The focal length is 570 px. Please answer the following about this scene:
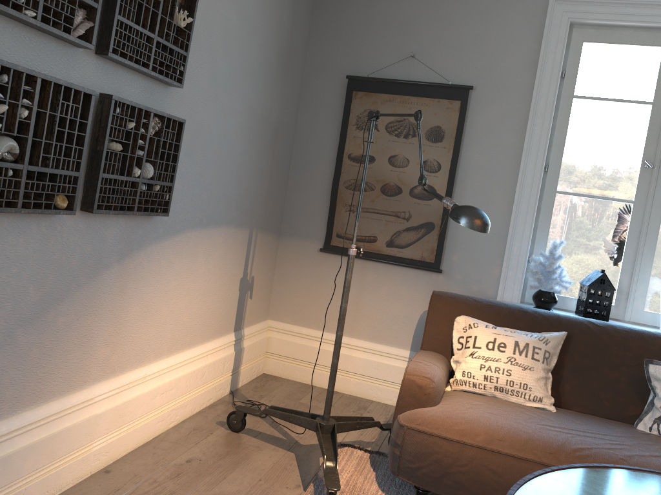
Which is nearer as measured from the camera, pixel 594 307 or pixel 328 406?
pixel 328 406

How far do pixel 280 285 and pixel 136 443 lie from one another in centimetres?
154

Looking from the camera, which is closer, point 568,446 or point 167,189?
point 568,446

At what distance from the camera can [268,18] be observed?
313 centimetres

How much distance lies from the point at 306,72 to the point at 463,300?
1830 millimetres

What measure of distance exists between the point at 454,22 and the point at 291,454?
263cm

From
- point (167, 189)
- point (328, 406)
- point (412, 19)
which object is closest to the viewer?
point (167, 189)

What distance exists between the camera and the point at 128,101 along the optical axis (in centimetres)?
203

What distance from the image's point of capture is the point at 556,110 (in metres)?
3.36

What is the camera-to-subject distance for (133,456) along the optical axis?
96.2 inches

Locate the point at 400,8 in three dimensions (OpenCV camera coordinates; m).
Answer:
(0.43, -1.46, 3.55)

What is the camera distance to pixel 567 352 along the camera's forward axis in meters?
2.73

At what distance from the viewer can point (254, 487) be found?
7.67ft

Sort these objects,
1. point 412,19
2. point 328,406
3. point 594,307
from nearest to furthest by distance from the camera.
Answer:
point 328,406 → point 594,307 → point 412,19

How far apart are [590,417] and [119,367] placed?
80.9 inches

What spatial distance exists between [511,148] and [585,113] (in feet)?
1.49

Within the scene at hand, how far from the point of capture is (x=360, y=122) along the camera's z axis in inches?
142

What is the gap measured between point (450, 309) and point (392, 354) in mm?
807

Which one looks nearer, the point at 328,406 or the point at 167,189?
the point at 167,189

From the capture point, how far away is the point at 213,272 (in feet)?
9.92

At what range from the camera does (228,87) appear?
9.31ft

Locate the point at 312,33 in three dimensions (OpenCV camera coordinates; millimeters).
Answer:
(-120, -1373, 3726)

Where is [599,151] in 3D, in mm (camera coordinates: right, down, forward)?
(1543, -532, 3285)
